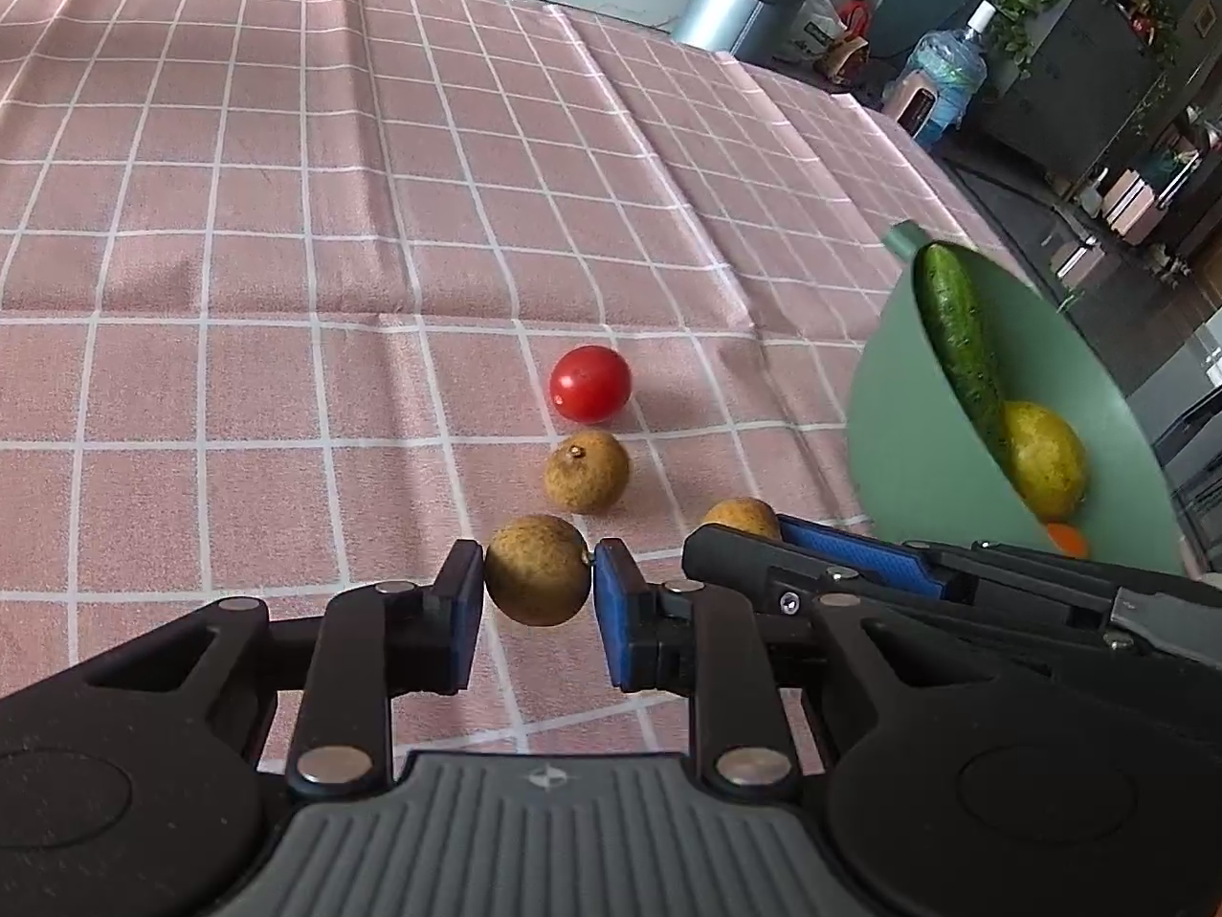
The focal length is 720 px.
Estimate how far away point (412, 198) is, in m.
0.302
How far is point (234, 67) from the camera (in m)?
0.321
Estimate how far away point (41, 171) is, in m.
0.234
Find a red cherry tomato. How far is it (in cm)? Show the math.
Pixel: (592, 381)
Edge pixels: (560, 413), (618, 355)
Apparent size = √((618 − 560)² + (413 − 355)²) = 82 px
Real size ≈ 2.9 cm
Distance = focal length × real size ÷ apparent size = 720 × 2.9 ÷ 82 = 25.5 cm
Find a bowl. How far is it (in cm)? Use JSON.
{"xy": [922, 472], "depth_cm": 22.9}
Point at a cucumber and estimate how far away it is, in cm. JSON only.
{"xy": [949, 303], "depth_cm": 27.1}
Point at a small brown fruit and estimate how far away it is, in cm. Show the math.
Pixel: (534, 558)
Edge pixels: (537, 515), (537, 626)
Apparent size = 626 − 515 = 111 px
Real size ≈ 2.4 cm
Distance = focal length × real size ÷ apparent size = 720 × 2.4 ÷ 111 = 15.6 cm
